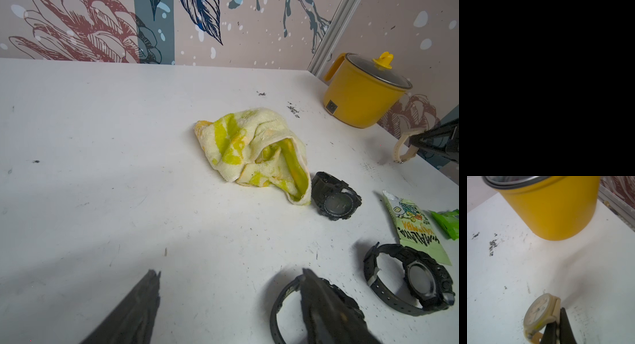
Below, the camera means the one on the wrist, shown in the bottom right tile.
Relative to the camera, the point at x=538, y=256 is deeper than the yellow pot @ x=552, y=208 by 8.7 cm.
The point at x=569, y=259 is at a depth of 18.2 cm.
Measured point to point, the point at x=569, y=259 and the yellow pot @ x=552, y=208 are 9.3 cm apart.
As for the point at x=523, y=229 and the point at x=584, y=190, the farther away is the point at x=523, y=229.
The range from the camera to the point at x=552, y=185 is 9.6 cm.
The z-distance from the camera to the point at x=471, y=316 is 20.8 cm.
From the lens, the point at x=590, y=245 is about 17.8 cm away.
